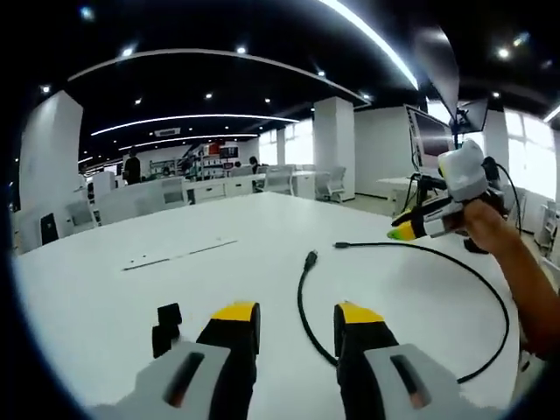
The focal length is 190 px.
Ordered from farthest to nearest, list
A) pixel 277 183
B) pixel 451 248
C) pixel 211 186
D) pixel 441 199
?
pixel 277 183 > pixel 211 186 > pixel 451 248 > pixel 441 199

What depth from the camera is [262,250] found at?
362 mm

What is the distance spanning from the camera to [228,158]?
188.52 inches

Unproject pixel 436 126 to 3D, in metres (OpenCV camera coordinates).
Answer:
(0.535, -0.335, 0.476)

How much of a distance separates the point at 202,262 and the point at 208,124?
6.182 metres

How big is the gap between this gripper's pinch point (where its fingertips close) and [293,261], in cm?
19.9

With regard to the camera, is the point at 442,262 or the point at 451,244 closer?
the point at 442,262

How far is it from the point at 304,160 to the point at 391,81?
3.427 metres

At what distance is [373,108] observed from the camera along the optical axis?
4132mm

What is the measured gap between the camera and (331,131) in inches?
151.85

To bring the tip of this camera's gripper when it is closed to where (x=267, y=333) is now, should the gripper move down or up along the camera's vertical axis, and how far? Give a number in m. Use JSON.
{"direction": "down", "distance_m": 0.076}

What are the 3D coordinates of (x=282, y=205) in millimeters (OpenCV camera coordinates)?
(-46, -43, 746)

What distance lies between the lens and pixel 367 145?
4580 millimetres

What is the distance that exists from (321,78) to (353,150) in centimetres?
195.6

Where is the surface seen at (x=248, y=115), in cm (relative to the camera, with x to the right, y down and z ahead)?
(-130.1, -288.1, 460.9)

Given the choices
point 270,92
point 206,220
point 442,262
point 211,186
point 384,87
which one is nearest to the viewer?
point 442,262

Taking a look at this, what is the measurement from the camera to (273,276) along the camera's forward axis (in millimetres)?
276

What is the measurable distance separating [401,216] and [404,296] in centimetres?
14.2

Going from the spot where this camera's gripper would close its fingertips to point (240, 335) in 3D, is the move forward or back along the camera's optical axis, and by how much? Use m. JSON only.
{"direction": "back", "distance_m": 0.057}

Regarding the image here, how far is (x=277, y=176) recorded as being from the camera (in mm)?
2523

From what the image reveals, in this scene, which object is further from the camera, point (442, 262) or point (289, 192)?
point (289, 192)

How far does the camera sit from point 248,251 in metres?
0.361

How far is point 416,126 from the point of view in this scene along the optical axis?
447 millimetres

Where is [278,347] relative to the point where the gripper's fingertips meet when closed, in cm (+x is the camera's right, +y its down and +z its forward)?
(-1.2, 8.1, 2.5)

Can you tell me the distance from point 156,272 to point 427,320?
1.413ft

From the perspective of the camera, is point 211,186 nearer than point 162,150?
Yes

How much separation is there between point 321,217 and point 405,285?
1.222ft
